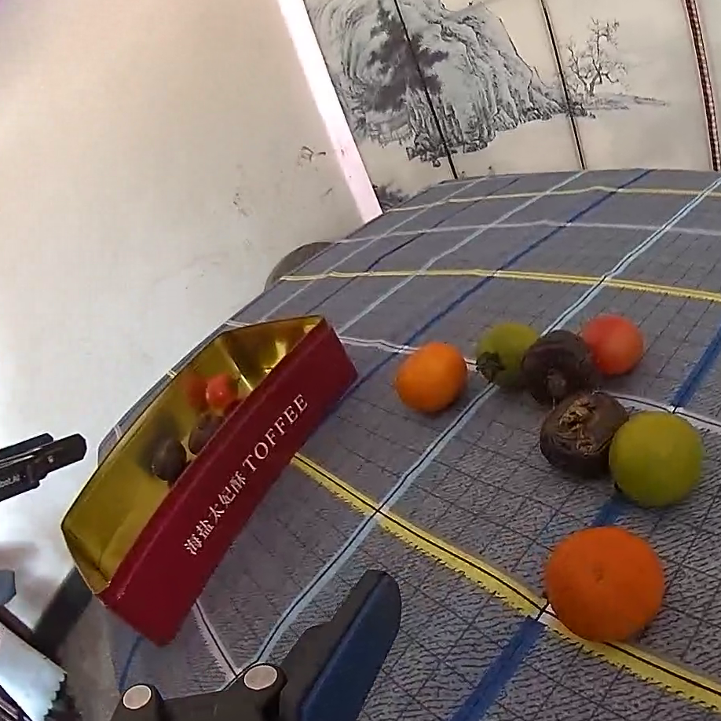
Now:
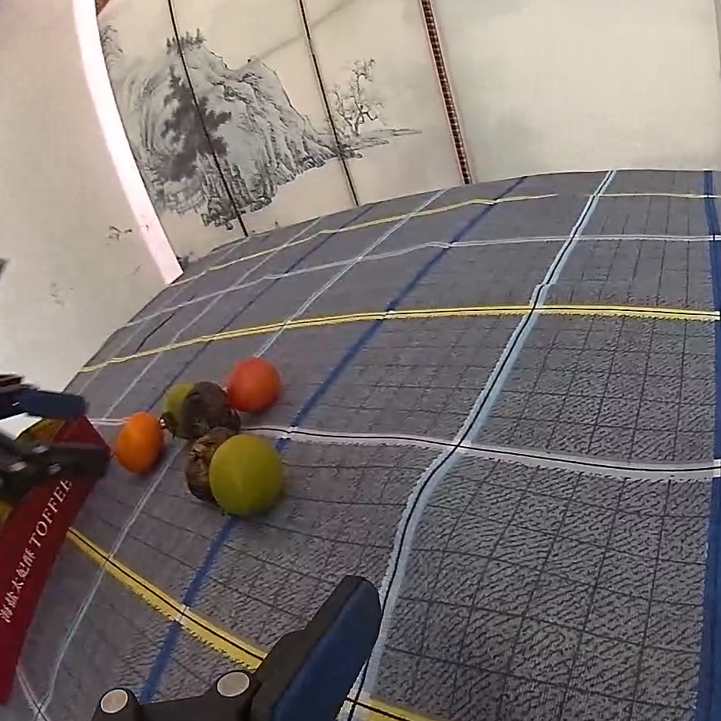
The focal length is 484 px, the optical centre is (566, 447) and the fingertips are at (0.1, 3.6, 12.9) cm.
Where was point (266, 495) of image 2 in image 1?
[689, 488]
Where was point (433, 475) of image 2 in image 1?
out of view
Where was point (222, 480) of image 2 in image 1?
[638, 462]
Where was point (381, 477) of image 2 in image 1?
out of view
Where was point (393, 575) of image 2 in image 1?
out of view
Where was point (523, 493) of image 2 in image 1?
out of view
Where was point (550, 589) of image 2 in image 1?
out of view
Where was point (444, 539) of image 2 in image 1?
out of view
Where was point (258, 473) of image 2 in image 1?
[687, 462]
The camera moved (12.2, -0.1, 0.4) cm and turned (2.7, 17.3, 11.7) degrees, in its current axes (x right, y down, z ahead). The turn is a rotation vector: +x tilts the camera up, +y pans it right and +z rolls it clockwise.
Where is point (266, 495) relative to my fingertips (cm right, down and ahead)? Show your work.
Match in image 1: (689, 488)
Lens distortion: too large to triangulate
Estimated depth ≈ 17.7 cm
Right of the camera ≈ -12.8 cm
Down from the camera ≈ 2.0 cm
From the fingertips = (right, down, depth) - fingertips = (-12.8, 2.0, 17.7) - (0.1, 3.6, 12.9) = (-12.9, -1.6, 4.8) cm
If I closed now, would that point be between the fingertips? no
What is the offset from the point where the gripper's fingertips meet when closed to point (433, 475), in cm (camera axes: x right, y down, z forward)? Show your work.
Match in image 1: out of view, so can't triangulate
Estimated depth ≈ 18.6 cm
Right of the camera ≈ -5.3 cm
Down from the camera ≈ 1.1 cm
From the fingertips = (right, down, depth) - fingertips = (-5.3, 1.1, 18.6) - (0.1, 3.6, 12.9) = (-5.4, -2.5, 5.7) cm
If I closed now, would that point be between the fingertips? no
